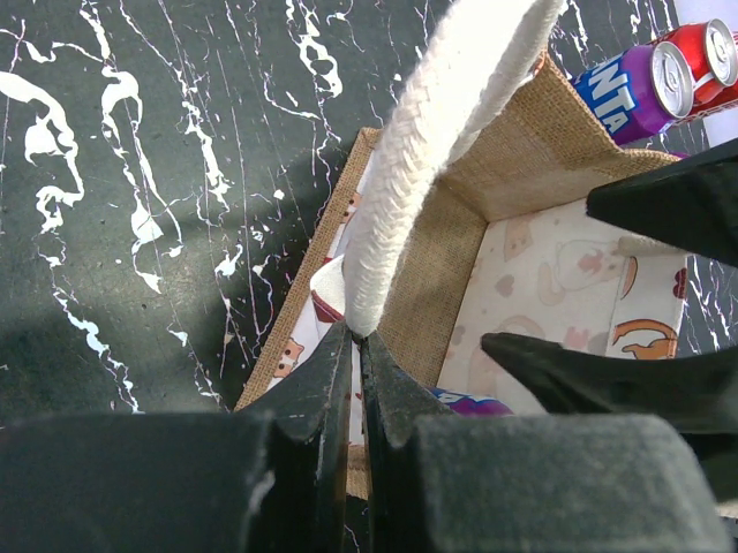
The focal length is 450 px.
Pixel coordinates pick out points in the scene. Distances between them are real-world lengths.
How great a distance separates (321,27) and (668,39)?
281 millimetres

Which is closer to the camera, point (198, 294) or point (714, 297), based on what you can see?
point (198, 294)

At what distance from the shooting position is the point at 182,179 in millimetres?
252

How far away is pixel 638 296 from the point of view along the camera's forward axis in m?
0.23

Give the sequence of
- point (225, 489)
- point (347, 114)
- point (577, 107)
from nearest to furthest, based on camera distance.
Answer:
point (225, 489), point (577, 107), point (347, 114)

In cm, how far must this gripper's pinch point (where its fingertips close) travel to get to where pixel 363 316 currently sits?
3.4

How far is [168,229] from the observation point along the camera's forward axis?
0.25 meters

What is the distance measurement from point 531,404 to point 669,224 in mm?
118

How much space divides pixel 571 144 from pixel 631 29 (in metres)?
0.43

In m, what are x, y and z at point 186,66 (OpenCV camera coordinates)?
(-0.100, -0.123, 0.258)

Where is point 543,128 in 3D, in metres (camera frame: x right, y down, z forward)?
(0.085, -0.070, 0.208)

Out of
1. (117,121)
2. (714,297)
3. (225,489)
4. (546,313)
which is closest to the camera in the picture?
(225,489)

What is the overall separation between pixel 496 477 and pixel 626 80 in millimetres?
361

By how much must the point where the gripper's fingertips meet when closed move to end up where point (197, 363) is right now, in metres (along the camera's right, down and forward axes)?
(-0.088, 0.027, 0.100)

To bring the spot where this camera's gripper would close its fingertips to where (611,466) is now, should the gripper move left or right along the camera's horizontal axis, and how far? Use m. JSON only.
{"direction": "right", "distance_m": 0.019}

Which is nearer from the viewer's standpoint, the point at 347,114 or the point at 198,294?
the point at 198,294

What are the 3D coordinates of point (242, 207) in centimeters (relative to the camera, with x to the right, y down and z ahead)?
(-7.0, -4.3, 26.8)

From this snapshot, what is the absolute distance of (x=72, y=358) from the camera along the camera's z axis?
220 millimetres

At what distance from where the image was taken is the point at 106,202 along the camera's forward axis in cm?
23.2

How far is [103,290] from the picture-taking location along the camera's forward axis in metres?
0.23

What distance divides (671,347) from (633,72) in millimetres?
203

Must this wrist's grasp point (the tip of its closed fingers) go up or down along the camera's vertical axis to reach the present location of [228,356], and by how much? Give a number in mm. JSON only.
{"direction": "down", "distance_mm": 25}

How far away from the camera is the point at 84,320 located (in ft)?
0.73

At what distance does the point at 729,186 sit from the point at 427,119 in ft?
0.54

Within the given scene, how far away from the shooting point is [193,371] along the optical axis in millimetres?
247

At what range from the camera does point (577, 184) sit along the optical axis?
24.5 centimetres

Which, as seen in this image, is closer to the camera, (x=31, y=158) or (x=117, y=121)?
(x=31, y=158)
